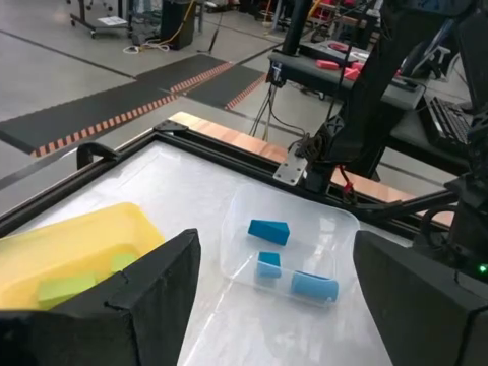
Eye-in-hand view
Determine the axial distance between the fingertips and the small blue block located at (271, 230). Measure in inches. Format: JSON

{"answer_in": 15.0}

